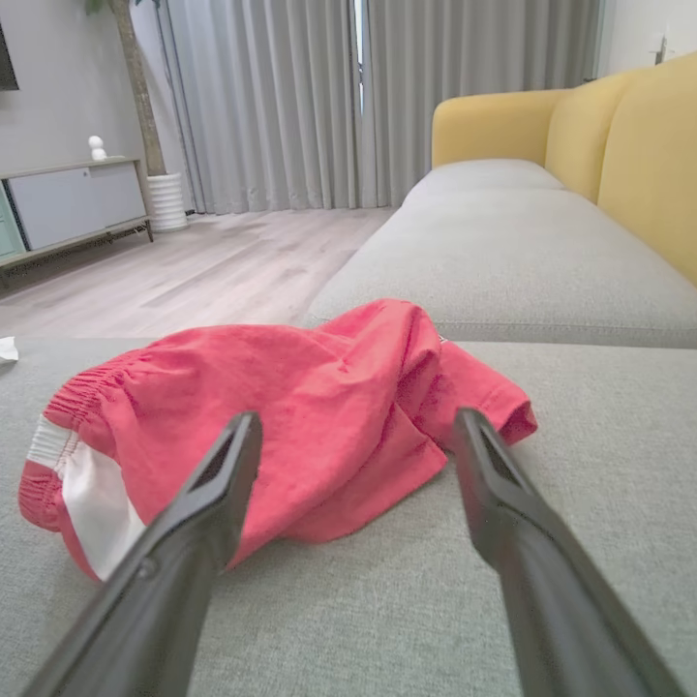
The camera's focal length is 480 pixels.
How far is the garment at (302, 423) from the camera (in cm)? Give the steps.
True size ≈ 23.5 cm
Edge pixels: (18, 496), (497, 374)
Size in pixels = √((497 − 18)² + (496 − 374)²) = 494 px
Distance from the camera = focal length × true size / size in pixels = 480 × 23.5 / 494 = 22.8 cm
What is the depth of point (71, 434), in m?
0.204
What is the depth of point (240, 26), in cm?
326.5
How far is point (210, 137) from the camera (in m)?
3.645
